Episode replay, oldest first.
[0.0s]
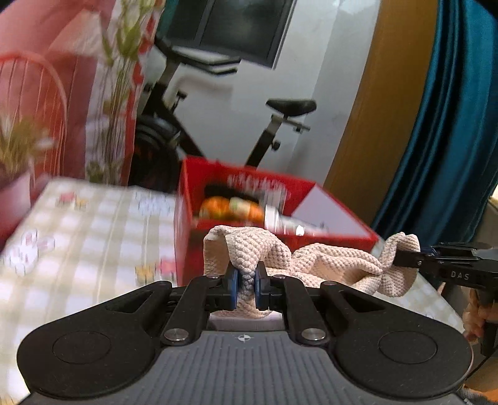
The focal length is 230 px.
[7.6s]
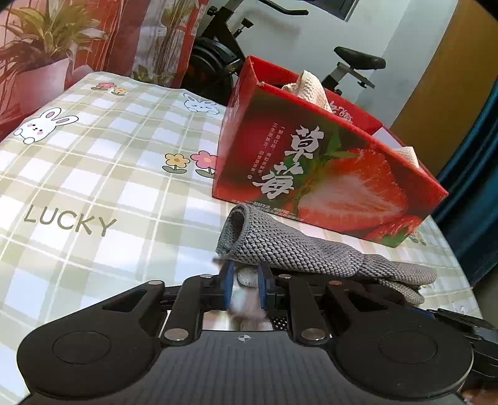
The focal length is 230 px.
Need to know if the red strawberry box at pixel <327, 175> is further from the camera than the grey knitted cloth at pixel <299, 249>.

yep

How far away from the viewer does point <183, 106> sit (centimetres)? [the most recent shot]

38.6

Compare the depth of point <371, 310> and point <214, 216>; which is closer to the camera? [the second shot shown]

point <371, 310>

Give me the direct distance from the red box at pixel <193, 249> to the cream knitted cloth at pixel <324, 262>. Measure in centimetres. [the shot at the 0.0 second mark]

14.4

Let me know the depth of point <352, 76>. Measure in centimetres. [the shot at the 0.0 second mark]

84.6

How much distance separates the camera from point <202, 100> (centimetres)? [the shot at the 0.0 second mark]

124.1

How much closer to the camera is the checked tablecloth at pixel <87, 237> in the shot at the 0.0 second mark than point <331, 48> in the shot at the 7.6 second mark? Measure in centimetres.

67.1

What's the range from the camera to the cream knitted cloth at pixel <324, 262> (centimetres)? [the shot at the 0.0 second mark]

17.4

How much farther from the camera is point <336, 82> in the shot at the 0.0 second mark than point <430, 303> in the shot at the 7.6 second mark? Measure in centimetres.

74.9

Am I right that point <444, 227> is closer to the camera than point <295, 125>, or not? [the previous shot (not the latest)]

yep

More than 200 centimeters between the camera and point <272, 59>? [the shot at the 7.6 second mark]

nope

